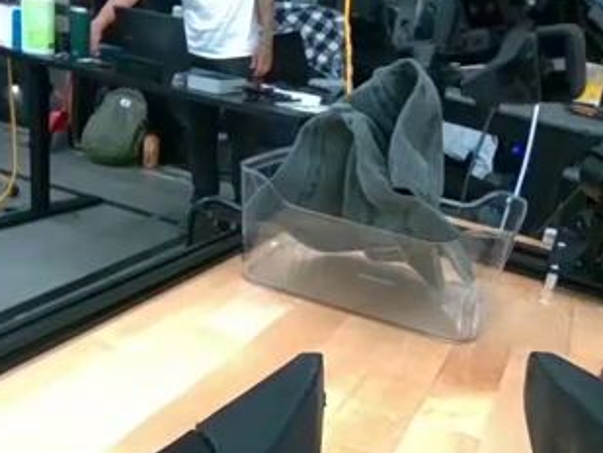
From this vantage point, how far off is pixel (6, 57)? No need to be exact.
=> 2.7 meters.
depth from camera for pixel (141, 77)
No need to be exact.
=> 2.5 meters.
Does pixel (186, 18) or pixel (215, 360) sit farther from the camera?
=> Pixel (186, 18).
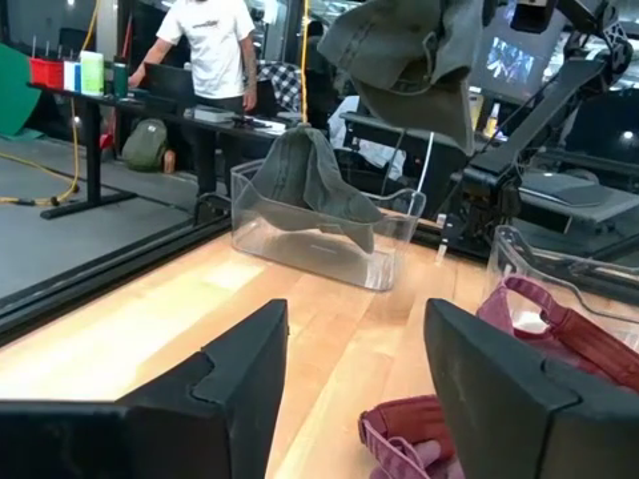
From this vantage point, how far off is pixel (5, 268)? No need to be exact.
=> 2.1 meters.
depth from camera for pixel (538, 189)
No need to be exact.
=> 1.1 meters.
Does pixel (128, 288) or pixel (417, 253) sit farther from the camera?
=> Pixel (417, 253).
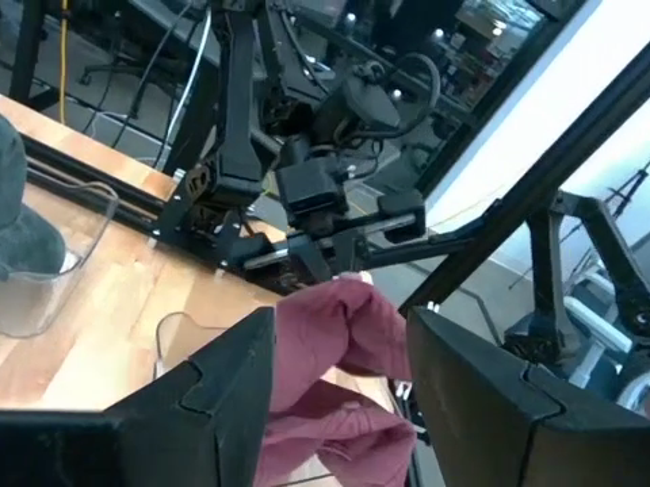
From this vantage point, how far off is pixel (152, 200)? No need to be exact.
=> 0.7 meters.
depth from camera for pixel (90, 79)
No need to be exact.
=> 2.6 meters.
Does pixel (64, 355) or pixel (542, 99) sit farther from the camera?
=> Pixel (542, 99).
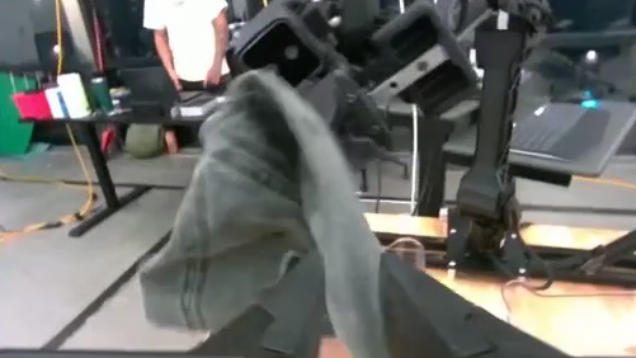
From this vantage point, how far off is pixel (47, 293)? No need to be exact.
=> 2.2 meters.
depth from camera for pixel (151, 81)
No need to be exact.
=> 2.5 meters.
Does pixel (60, 118) or pixel (83, 22) sit farther from the camera?
=> Pixel (83, 22).
